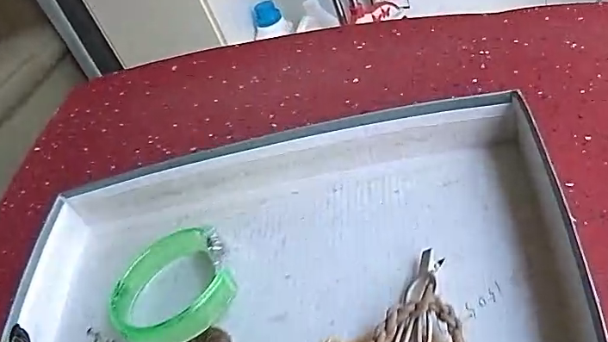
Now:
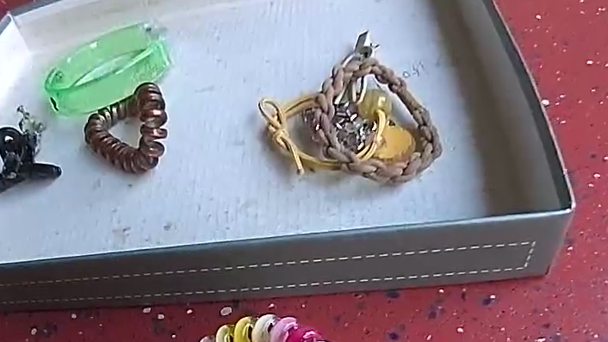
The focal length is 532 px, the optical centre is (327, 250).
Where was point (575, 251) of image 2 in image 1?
out of view
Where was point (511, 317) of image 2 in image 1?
out of view
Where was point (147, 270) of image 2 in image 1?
out of view
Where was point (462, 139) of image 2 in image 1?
out of view
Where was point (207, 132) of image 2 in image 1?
out of view
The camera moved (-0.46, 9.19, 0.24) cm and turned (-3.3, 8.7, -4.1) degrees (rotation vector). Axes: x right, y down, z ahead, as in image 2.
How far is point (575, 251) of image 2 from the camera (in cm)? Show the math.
In image 1: out of view, so can't triangulate
Depth ≈ 17.7 cm
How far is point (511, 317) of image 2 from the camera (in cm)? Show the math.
In image 1: out of view, so can't triangulate
Depth ≈ 16.7 cm
